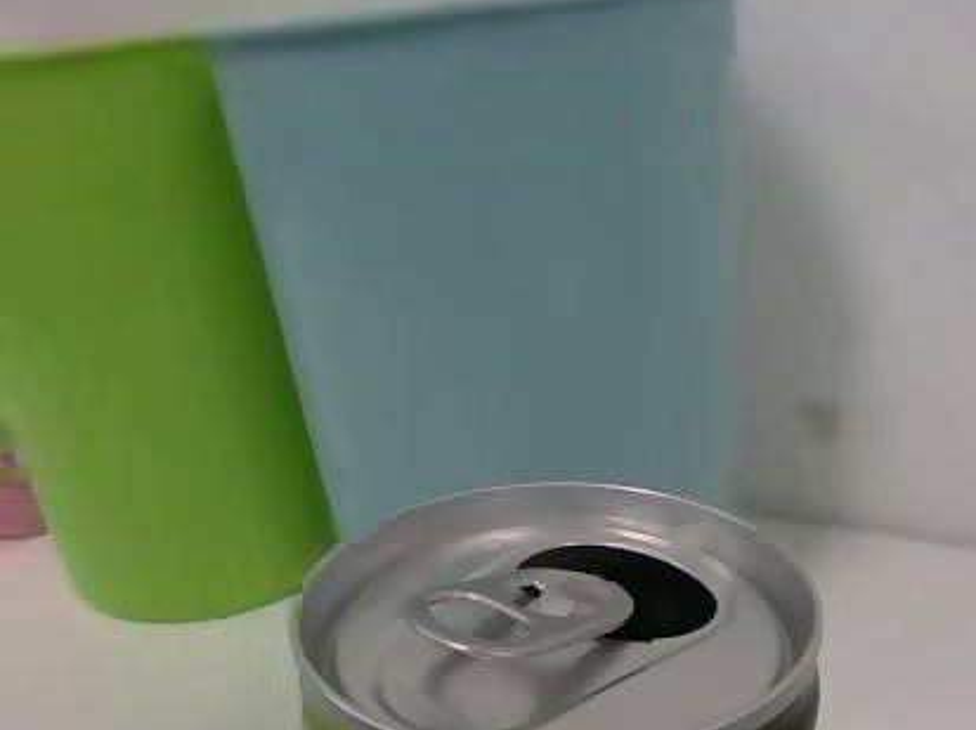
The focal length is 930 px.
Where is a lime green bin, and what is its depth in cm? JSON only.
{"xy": [147, 381], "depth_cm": 34.5}
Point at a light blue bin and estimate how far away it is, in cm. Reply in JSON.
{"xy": [532, 239], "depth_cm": 24.3}
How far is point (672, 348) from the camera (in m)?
0.275
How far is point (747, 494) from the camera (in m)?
0.433
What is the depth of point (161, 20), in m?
0.459
